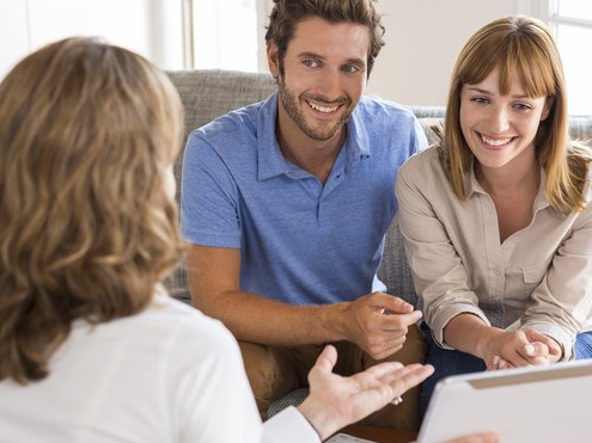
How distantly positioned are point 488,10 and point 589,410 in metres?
2.62

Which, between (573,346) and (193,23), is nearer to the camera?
(573,346)

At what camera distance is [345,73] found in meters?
2.28

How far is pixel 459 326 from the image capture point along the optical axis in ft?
6.92

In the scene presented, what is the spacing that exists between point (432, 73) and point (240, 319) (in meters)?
2.23

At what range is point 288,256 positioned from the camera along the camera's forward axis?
7.54ft

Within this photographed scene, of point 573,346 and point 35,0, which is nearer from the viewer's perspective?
point 573,346

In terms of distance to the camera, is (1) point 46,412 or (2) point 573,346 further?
(2) point 573,346

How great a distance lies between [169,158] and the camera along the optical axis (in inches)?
47.3

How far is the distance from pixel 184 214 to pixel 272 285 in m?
0.24

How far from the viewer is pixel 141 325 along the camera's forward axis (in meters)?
1.14

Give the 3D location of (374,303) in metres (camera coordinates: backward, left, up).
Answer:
(-1.97, -0.14, -0.14)

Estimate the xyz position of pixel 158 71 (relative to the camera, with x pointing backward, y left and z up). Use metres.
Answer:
(-1.22, 0.15, 0.16)

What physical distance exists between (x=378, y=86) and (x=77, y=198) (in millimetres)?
3291

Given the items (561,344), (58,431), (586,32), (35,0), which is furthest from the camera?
(35,0)

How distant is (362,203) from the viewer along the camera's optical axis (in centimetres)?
233

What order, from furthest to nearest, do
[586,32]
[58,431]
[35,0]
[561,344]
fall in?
[35,0] > [586,32] > [561,344] > [58,431]

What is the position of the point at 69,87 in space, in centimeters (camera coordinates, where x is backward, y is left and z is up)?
(-114, 23, 13)

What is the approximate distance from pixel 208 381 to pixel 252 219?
1.16 metres

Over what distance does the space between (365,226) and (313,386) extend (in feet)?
2.75

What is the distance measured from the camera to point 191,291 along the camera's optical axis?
7.41ft

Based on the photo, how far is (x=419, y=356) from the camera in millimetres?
2247

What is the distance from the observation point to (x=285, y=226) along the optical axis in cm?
229
